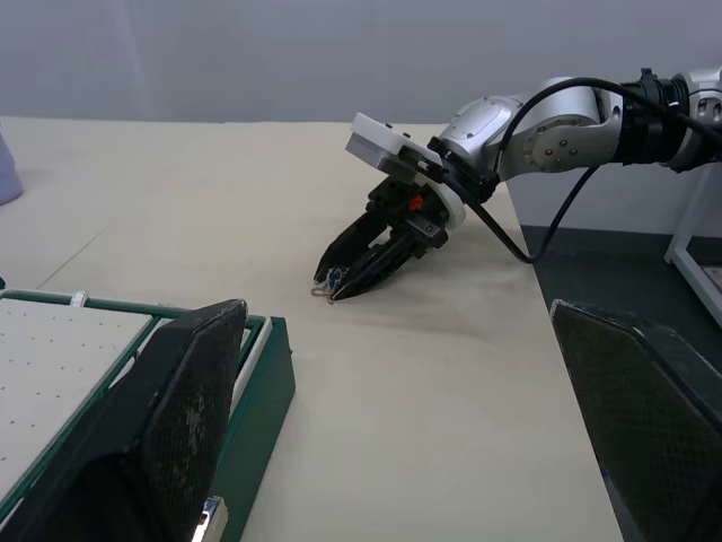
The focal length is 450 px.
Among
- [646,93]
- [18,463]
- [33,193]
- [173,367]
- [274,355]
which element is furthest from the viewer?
[33,193]

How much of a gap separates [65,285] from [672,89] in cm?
47.0

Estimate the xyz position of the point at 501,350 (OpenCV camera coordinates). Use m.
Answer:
(0.090, 0.051, 0.287)

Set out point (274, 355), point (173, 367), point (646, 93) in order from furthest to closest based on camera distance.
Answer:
point (646, 93) > point (274, 355) > point (173, 367)

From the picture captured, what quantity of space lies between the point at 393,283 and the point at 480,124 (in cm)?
13.2

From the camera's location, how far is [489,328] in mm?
304

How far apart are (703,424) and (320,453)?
0.660ft

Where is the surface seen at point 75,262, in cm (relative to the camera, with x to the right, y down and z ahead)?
(-24.9, -0.8, 38.2)

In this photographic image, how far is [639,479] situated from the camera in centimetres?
7.1

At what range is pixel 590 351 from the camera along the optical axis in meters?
0.085

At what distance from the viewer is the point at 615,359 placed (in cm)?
7.7

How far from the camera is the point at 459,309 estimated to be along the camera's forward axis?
1.049 ft

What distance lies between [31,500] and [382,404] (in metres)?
0.218

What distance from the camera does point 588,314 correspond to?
86 mm

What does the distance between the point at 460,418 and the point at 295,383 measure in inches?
3.94

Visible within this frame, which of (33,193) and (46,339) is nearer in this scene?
(46,339)

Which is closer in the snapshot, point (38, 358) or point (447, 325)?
point (38, 358)

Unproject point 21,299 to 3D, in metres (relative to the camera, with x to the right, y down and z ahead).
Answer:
(-0.191, 0.016, 0.246)

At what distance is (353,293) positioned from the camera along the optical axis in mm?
333

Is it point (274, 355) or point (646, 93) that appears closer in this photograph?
point (274, 355)

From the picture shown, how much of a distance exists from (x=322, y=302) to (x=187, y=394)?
0.865 ft

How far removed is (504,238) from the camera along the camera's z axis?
32.8 cm

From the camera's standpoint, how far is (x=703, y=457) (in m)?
0.061
